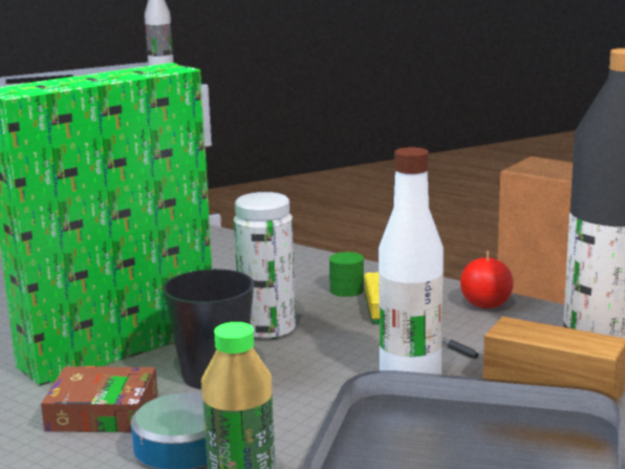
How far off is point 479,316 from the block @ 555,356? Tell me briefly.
Looks like 212 millimeters.
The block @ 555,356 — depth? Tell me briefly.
Roughly 1002 millimeters from the viewpoint.
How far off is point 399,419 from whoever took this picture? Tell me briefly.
Close to 986 millimeters.
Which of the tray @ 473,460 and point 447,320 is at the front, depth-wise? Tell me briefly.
The tray @ 473,460 is closer to the camera.
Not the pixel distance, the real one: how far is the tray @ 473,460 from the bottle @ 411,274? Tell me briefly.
That's roughly 179 millimeters.
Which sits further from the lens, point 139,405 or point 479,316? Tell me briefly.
Point 479,316 is farther.
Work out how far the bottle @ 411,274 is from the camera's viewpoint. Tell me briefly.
It's about 996 millimeters away.
